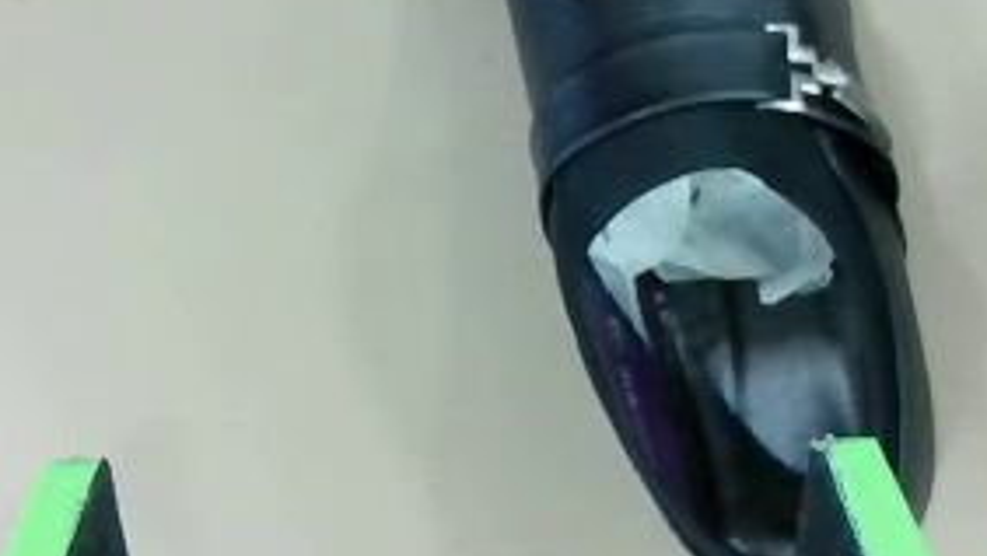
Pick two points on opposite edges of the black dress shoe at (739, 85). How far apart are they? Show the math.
Physical size ≈ 7.6 cm
Endpoints: (534, 131), (852, 61)
Size in the image = √((852 − 534)² + (131 − 61)²) = 326 px
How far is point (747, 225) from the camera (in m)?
0.287
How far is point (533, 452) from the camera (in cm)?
37.8
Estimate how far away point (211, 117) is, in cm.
40.9
